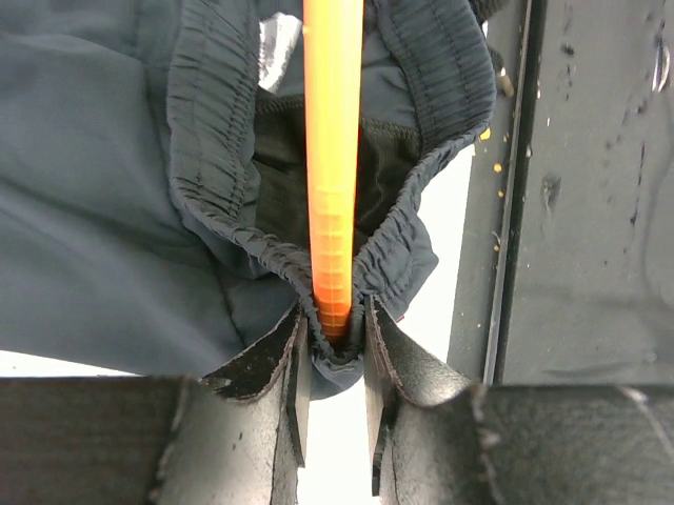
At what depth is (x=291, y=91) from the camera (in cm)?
19.1

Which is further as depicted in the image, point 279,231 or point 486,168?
point 486,168

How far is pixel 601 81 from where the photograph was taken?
8.42 inches

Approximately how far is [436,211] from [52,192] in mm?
177

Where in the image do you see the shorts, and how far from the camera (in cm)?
(96, 210), 17.6 cm

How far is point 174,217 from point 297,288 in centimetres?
7.9

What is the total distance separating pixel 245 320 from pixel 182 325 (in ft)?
0.09

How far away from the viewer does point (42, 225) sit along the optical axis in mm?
170

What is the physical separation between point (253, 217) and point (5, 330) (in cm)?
12.4

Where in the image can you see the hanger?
(334,158)

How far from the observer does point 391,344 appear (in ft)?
0.32

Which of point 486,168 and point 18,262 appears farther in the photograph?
point 486,168

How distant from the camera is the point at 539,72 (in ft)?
0.71

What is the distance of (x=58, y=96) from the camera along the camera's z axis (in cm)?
16.9

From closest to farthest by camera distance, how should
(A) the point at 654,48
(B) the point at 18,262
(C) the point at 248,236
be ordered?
(C) the point at 248,236, (B) the point at 18,262, (A) the point at 654,48

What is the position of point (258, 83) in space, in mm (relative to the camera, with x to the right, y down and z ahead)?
(-39, -79, 190)

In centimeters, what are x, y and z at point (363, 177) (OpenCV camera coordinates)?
(0.9, -3.5, 18.6)

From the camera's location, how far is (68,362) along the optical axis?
0.677 feet

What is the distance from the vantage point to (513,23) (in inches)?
8.51
